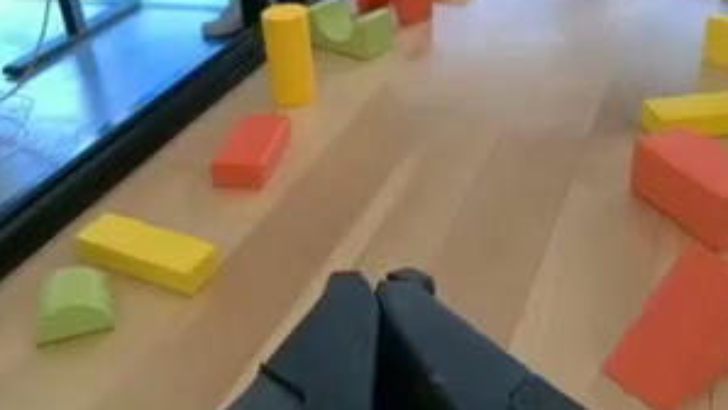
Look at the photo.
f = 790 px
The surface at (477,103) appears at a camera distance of 19.9in.
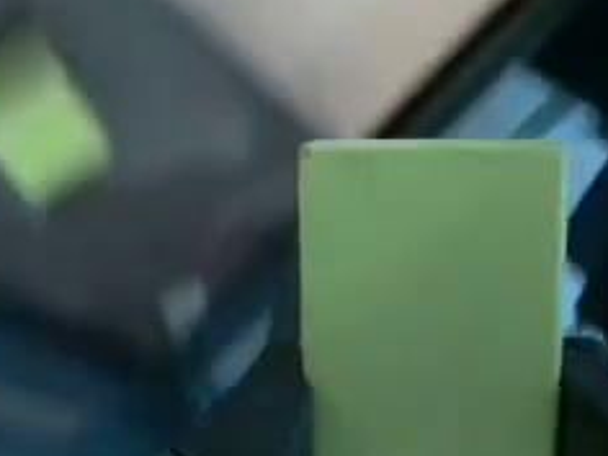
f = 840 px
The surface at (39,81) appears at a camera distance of 9.1in.
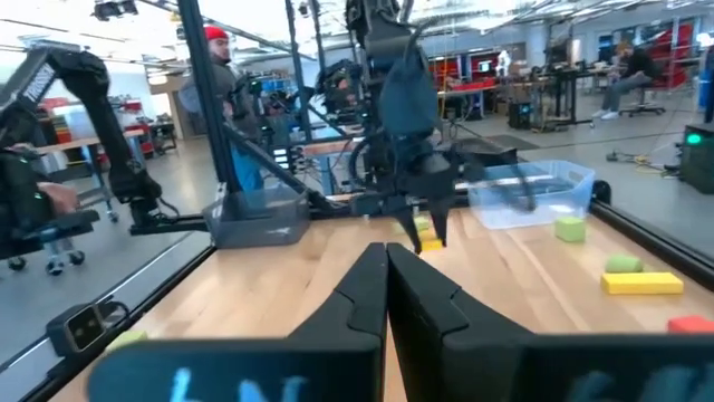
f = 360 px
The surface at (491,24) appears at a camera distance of 183.6in.
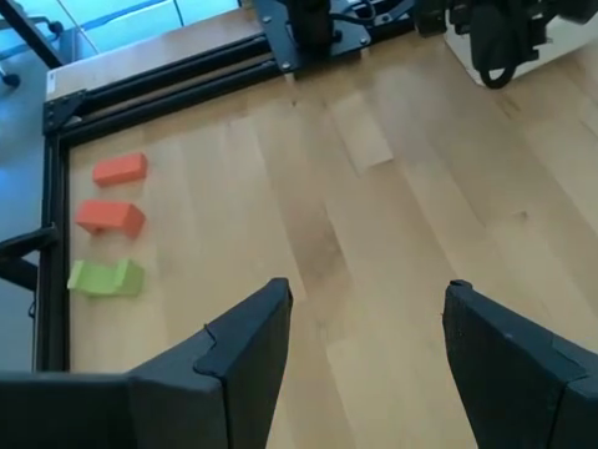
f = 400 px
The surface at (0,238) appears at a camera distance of 64.7in.
